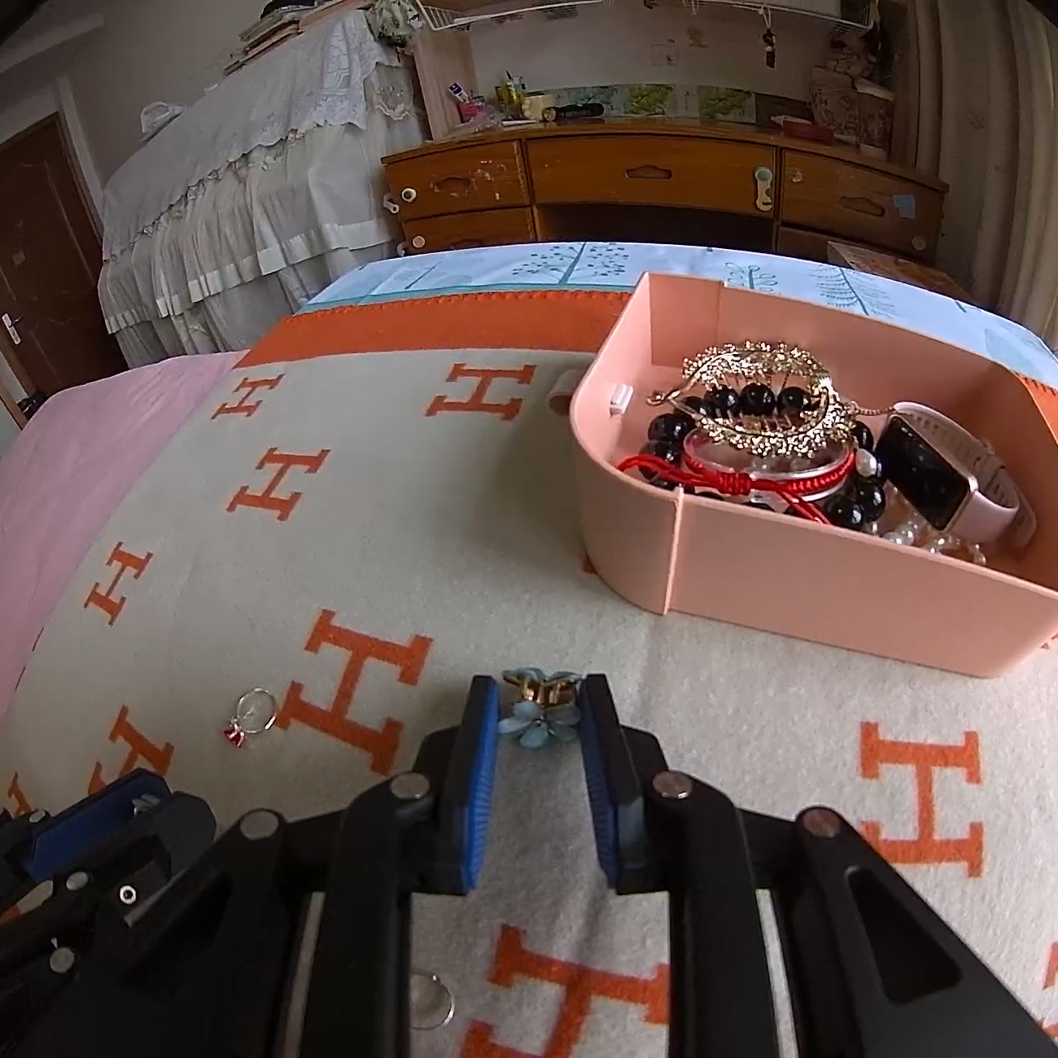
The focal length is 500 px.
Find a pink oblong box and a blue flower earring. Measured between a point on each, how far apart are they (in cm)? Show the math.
Pink oblong box: pixel (668, 553), depth: about 11.9 cm
Blue flower earring: pixel (546, 710), depth: about 12.1 cm
Gap across the image: about 4.9 cm
Depth gap = 12.1 - 11.9 = 0.2 cm
Straight-line distance = sqrt(gap across the image^2 + depth gap^2) = sqrt(4.9^2 + 0.2^2) = 4.9 cm
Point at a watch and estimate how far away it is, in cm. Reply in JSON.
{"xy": [953, 479], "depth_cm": 11.7}
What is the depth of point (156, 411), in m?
0.59
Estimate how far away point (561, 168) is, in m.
0.76
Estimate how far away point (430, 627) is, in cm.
15.1
